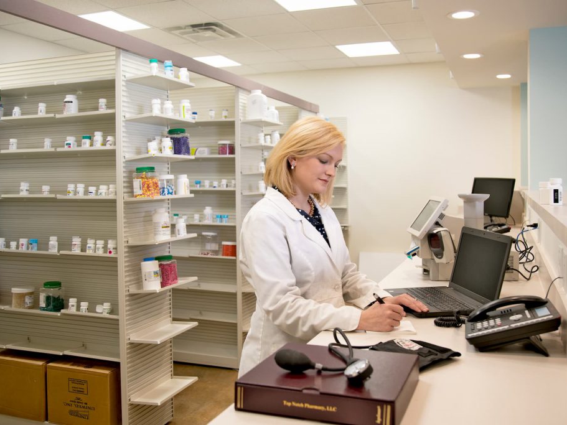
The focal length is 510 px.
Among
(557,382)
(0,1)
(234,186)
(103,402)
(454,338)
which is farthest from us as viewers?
(234,186)

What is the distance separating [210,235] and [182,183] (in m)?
1.25

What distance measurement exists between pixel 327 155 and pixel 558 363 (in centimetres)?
102

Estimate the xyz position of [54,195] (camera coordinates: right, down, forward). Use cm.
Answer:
(-152, -12, 341)

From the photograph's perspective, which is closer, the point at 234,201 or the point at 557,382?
the point at 557,382

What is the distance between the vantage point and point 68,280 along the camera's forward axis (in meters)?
3.68

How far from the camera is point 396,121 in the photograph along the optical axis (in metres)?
7.06

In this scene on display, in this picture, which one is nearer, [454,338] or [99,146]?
[454,338]

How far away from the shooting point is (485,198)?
10.1ft

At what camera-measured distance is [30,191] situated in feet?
12.4

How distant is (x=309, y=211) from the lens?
2078 millimetres

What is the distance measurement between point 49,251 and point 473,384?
3.04 meters

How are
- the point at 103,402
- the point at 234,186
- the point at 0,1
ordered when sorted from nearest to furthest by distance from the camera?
1. the point at 0,1
2. the point at 103,402
3. the point at 234,186

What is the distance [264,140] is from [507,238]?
3.09m

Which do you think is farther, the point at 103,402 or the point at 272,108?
the point at 272,108

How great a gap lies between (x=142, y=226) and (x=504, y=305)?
2446mm

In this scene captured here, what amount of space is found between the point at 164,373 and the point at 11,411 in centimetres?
102

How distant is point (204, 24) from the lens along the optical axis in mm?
5301

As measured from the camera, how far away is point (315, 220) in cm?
206

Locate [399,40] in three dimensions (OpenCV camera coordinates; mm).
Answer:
(1321, -1956, 5805)

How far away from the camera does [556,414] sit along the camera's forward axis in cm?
117

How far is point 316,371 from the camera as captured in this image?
119cm

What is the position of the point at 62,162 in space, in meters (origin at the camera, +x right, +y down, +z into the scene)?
(-1.58, -0.36, 3.67)
